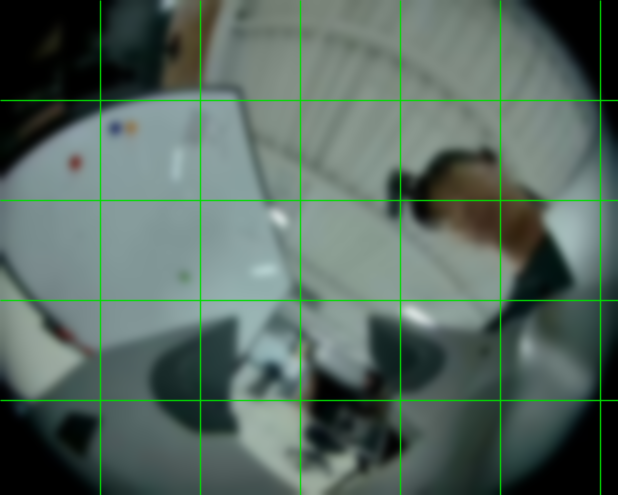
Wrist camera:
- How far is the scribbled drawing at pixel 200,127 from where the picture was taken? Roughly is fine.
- 0.3 m.
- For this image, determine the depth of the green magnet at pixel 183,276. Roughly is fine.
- 0.4 m.
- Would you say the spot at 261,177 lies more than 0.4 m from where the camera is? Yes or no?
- Yes.
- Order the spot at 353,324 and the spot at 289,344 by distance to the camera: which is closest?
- The spot at 353,324.
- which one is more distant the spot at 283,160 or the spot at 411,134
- The spot at 283,160.
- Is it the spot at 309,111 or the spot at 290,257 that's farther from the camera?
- The spot at 290,257.
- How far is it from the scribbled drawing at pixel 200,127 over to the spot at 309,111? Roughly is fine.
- 1.5 m.
